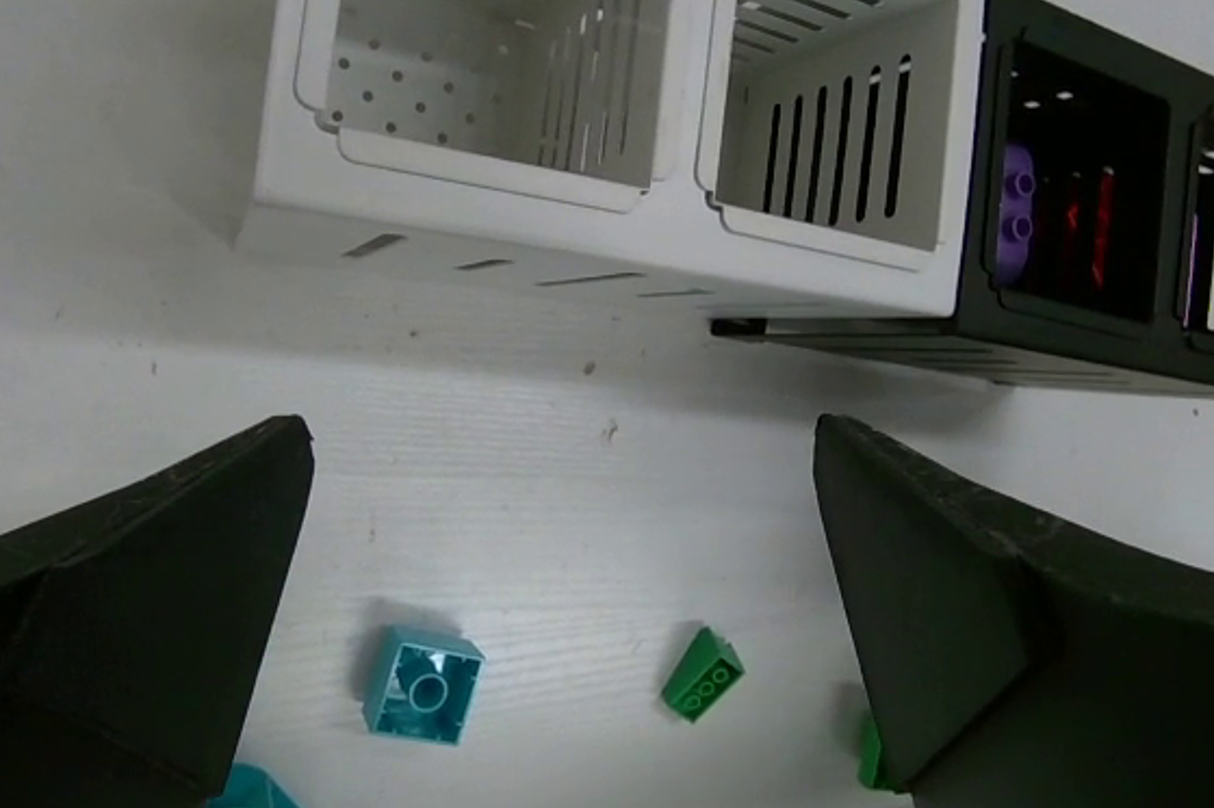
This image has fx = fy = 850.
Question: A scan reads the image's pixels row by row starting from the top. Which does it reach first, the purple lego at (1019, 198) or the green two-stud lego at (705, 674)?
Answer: The purple lego.

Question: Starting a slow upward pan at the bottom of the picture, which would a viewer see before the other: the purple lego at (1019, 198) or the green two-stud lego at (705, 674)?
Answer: The green two-stud lego.

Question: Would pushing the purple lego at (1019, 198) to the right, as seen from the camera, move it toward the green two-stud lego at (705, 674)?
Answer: No.

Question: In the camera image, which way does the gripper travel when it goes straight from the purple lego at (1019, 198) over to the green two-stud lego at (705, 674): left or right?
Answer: Left.

